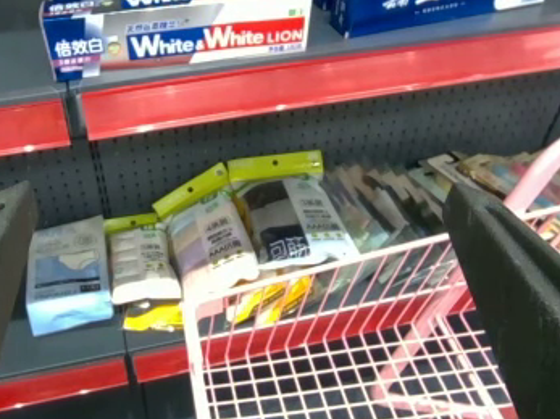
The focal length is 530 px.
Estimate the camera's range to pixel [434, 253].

87.9 cm from the camera.

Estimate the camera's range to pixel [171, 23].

43.2 cm from the camera.

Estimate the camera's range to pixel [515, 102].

107.5 cm from the camera.

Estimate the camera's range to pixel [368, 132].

99.7 cm from the camera.

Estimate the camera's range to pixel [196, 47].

45.1 cm from the camera.

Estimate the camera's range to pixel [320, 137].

96.7 cm from the camera.

